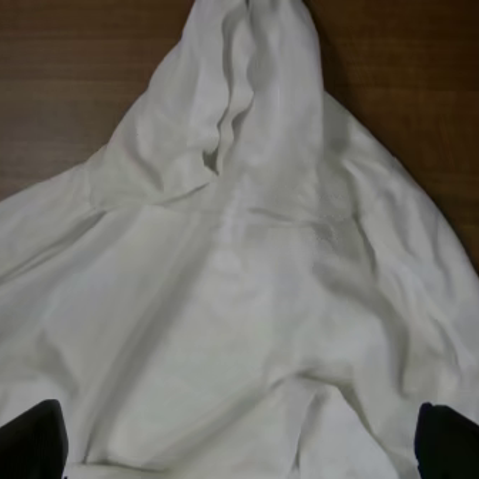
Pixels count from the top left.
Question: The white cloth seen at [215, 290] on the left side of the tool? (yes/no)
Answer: Yes.

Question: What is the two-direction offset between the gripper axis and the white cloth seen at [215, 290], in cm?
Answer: left: 2.2 and down: 6.2

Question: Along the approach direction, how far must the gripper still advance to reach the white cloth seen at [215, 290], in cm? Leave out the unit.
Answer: 17.0

